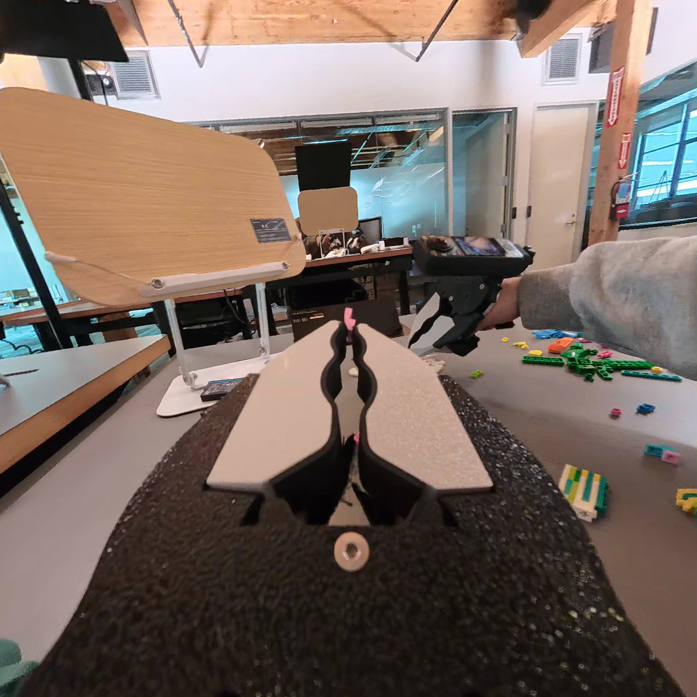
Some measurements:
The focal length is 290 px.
What's the z-distance of pixel [489, 486] from the camera, in metres?
=> 0.064
Does the grey tabletop near [565, 433] fall at a range of less than 0.2 meters from the camera? Return a boolean.
=> False
Tell me how far into the scene pixel [663, 607] sits, measured from the camera. (Unit: metres)
=> 0.138
Distance of pixel [330, 450] from the lens, in metres?
=> 0.071
Which is nearest the camera out of pixel [75, 648] and pixel [406, 365]?
=> pixel [75, 648]
